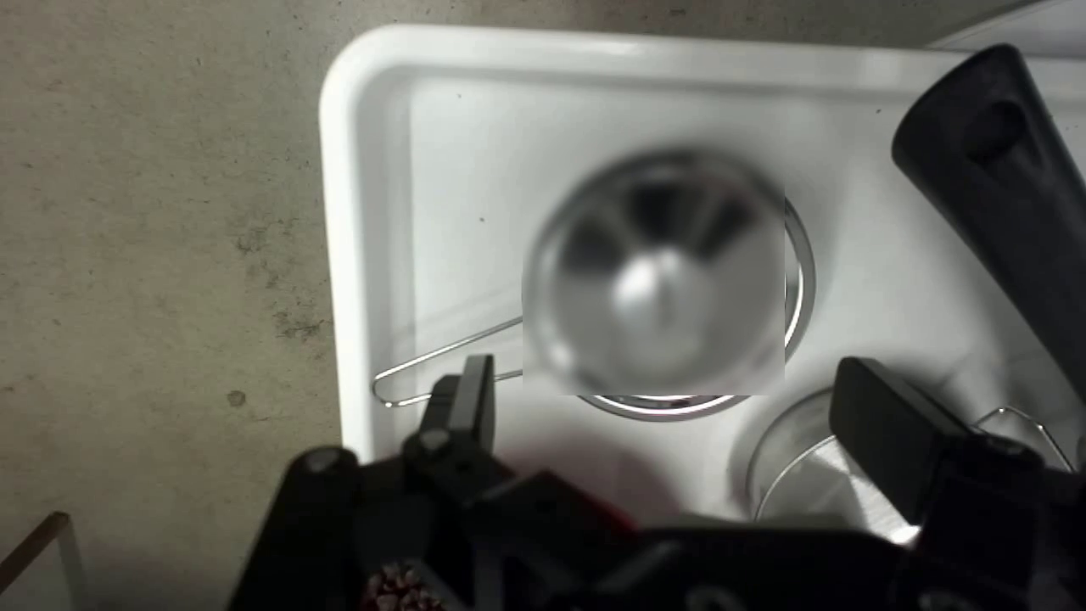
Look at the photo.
Planning a pinch grasp: is the metal lid seen at (658, 314) narrower than the 5.8 cm finger gap? Write 1 for yes and 0 for no. 0
Judging from the image, how far is the metal lid seen at (658, 314) from the white tray seen at (345, 254)? (Unit: centimetres) Leave out the unit. 11.4
What's the camera's distance to the metal lid seen at (658, 314)? (Unit: centimetres) Leave out the unit. 22.2
